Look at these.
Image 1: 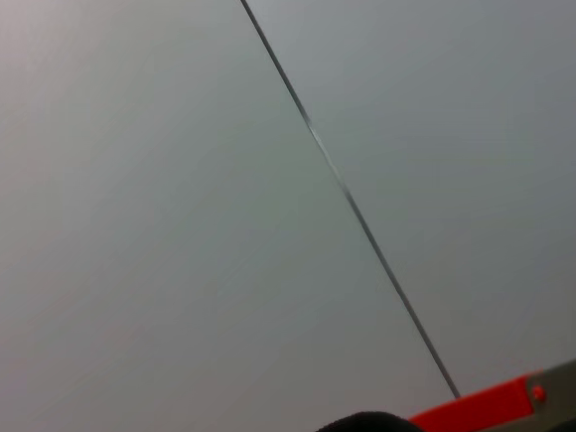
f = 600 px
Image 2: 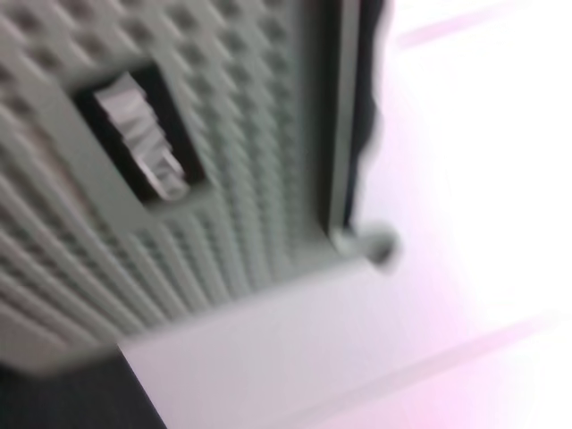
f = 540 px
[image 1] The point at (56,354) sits 0.433m from the camera.
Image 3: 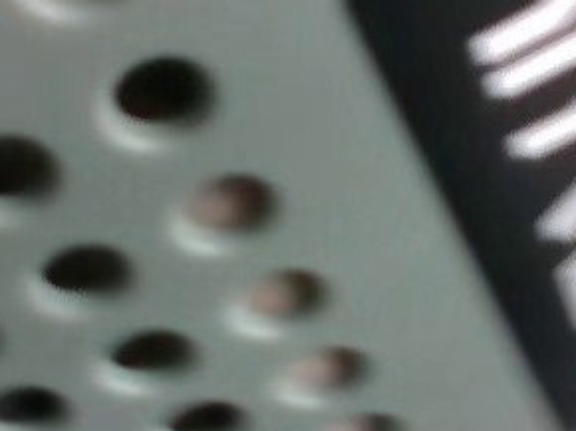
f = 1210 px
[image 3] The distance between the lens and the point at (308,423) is 0.095m.
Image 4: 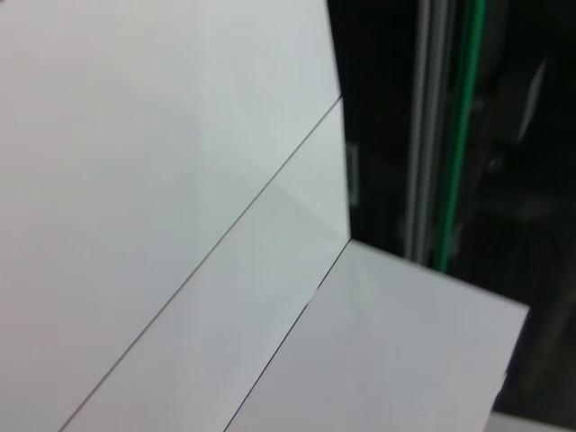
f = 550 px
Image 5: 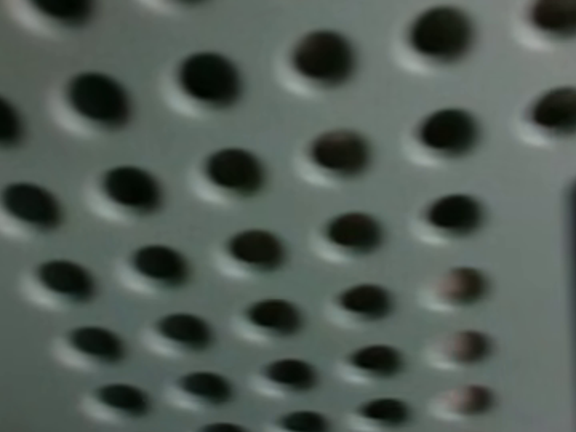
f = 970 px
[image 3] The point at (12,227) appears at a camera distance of 0.072m.
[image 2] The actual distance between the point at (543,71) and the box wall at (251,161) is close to 0.394m.
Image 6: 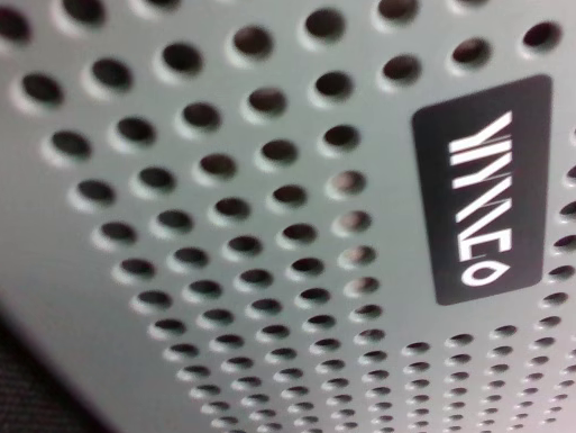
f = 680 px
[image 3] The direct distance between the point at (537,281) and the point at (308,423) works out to 0.021m.
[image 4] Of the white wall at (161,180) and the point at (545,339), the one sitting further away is the point at (545,339).
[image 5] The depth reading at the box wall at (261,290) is 0.102m.
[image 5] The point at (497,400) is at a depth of 0.119m.
